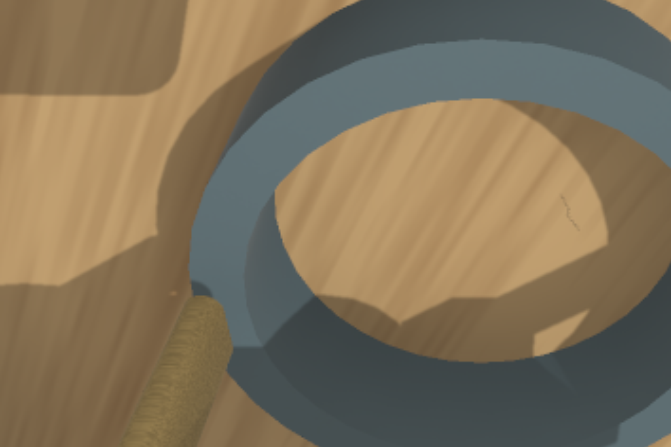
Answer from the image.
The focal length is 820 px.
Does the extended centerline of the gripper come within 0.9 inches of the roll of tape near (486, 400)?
no

